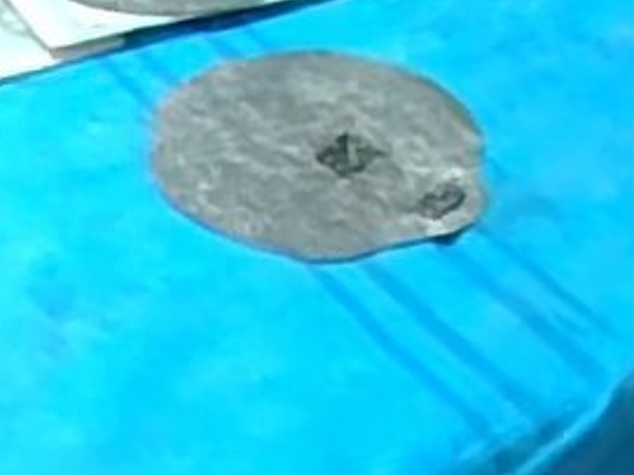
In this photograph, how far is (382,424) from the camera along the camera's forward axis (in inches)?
20.21

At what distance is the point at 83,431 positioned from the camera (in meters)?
0.496

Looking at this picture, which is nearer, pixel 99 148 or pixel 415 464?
pixel 415 464

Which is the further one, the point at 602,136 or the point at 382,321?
the point at 602,136

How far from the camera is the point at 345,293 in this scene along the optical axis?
563 millimetres

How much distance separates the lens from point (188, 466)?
485mm

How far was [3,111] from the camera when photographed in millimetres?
640

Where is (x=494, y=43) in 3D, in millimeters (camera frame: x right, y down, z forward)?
(87, -96, 717)

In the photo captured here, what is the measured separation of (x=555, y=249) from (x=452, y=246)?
0.138 feet

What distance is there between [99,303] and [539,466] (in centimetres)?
17.7

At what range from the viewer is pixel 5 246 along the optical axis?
0.570 meters

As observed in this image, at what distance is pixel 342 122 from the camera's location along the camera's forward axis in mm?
652

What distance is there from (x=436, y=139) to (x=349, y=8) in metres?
0.114

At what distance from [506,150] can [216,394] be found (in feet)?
0.656

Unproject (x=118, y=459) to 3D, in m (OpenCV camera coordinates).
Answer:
(-0.068, 0.076, 0.486)

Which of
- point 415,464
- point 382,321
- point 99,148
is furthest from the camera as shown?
point 99,148

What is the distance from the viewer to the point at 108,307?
1.806 ft

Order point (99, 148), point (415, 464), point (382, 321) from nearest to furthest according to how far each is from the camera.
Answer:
point (415, 464) < point (382, 321) < point (99, 148)

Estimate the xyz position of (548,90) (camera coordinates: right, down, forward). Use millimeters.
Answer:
(109, -69, 687)

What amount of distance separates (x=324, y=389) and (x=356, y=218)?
0.101m

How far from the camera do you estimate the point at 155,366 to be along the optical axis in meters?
0.526

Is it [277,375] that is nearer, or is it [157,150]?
[277,375]

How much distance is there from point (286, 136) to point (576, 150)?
13.0cm
